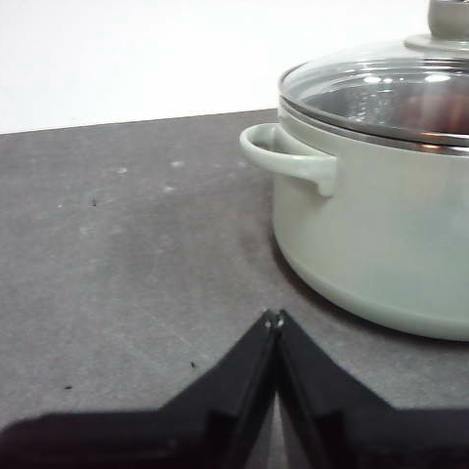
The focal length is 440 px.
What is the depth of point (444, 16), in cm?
27.1
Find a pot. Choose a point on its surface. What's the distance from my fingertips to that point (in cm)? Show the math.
Where the fingertips would meet: pixel (274, 324), depth ≈ 13.3 cm
Pot: pixel (420, 153), depth ≈ 21.5 cm
Ahead = object depth - fingertip depth = 21.5 - 13.3 = 8.2 cm
Right of the fingertips ≈ 7.1 cm
Down from the fingertips ≈ -6.6 cm
Distance = sqrt(ahead^2 + right^2 + down^2) = sqrt(8.2^2 + 7.1^2 + (-6.6)^2) = 12.7 cm
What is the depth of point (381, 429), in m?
0.054
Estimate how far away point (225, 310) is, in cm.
31.6
